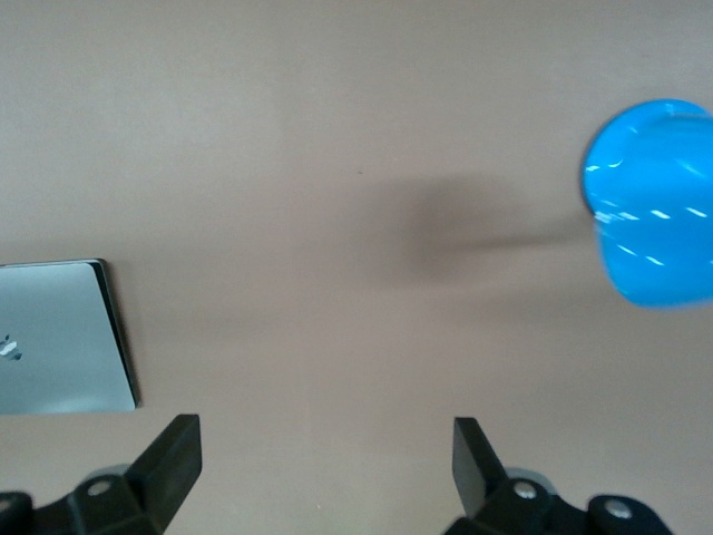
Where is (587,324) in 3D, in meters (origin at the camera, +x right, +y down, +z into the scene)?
(0.273, 0.067, 0.512)

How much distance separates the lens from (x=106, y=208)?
0.516 meters

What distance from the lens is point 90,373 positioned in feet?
1.866

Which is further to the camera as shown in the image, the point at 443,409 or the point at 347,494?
the point at 347,494

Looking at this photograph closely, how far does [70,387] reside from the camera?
22.72 inches

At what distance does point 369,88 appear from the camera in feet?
1.508

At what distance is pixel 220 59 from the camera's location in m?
0.462

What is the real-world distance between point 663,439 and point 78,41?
0.841m

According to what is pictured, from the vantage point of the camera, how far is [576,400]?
0.538 meters

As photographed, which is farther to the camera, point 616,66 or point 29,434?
point 29,434

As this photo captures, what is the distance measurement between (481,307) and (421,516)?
0.321 metres

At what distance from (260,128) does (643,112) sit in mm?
404

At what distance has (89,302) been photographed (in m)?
0.541

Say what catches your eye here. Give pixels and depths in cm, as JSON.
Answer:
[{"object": "laptop", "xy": [62, 337], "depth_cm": 55.7}, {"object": "lamp", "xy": [656, 200], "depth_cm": 23.7}]

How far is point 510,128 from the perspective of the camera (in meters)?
0.460

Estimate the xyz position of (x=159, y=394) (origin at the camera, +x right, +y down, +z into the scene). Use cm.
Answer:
(-27.0, 16.9, 58.0)

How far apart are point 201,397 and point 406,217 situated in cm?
36.2

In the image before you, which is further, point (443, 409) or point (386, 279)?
point (443, 409)
